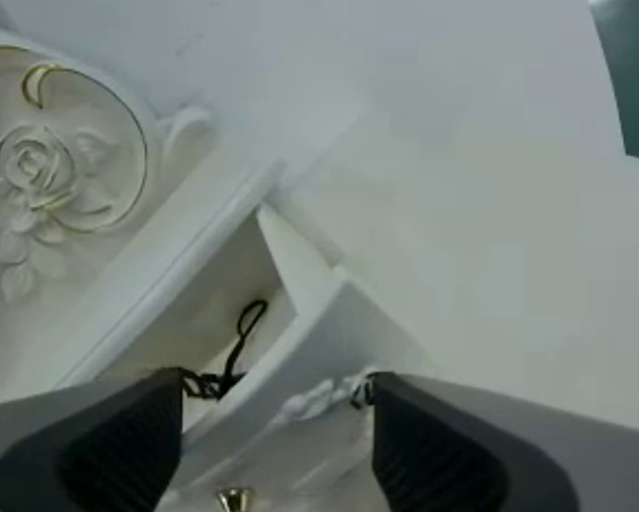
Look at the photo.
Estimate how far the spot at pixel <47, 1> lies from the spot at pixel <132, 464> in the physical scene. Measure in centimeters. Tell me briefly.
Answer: It's about 32.4 cm.
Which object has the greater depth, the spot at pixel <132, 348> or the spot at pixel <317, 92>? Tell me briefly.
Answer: My answer is the spot at pixel <317, 92>.
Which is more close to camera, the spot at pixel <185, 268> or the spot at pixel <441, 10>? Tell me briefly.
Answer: Looks like the spot at pixel <185, 268>.
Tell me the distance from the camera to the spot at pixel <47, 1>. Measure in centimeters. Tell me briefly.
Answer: It's about 17.1 cm away.
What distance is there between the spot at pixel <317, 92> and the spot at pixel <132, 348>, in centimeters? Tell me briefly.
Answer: Straight line: 24.9 cm.
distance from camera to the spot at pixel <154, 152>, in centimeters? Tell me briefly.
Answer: The depth is 23.5 cm.
